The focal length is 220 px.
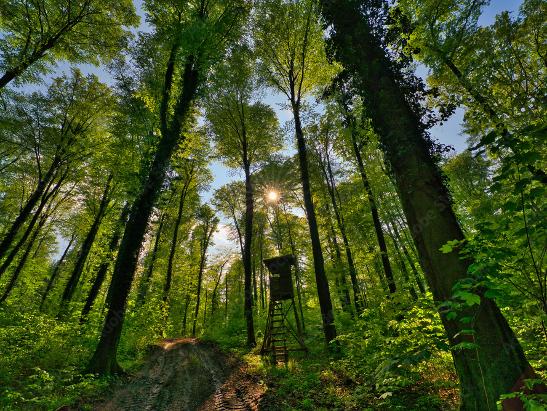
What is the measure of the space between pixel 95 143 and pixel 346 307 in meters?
15.8

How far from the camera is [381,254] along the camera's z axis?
9494 millimetres

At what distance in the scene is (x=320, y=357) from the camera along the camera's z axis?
7.67 m

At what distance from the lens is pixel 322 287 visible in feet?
27.6

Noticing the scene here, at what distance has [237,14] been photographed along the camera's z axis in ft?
33.3

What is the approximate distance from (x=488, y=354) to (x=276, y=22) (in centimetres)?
1353

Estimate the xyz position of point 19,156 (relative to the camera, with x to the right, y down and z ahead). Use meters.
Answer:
(-13.30, -2.57, 12.50)

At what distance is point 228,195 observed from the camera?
19.4 metres

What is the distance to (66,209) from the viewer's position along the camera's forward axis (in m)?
17.6

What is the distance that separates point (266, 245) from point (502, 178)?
19.7 meters

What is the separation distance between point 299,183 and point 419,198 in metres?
12.8

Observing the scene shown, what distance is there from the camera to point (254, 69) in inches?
466

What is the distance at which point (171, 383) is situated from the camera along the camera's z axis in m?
7.11

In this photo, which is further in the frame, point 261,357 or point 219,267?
point 219,267

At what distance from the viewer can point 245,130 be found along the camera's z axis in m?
13.8

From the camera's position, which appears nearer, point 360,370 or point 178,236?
point 360,370

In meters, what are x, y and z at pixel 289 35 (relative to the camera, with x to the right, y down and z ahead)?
(0.83, -8.14, 10.56)

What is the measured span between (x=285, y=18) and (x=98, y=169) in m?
13.0

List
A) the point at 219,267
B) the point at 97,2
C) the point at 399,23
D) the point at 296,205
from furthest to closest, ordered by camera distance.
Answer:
the point at 219,267, the point at 296,205, the point at 97,2, the point at 399,23

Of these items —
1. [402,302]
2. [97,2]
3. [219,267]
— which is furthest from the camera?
[219,267]

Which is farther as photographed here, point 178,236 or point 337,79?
point 178,236

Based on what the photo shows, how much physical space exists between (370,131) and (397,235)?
929cm

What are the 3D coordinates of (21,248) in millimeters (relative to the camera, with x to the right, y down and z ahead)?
(-16597, 2823, 15702)
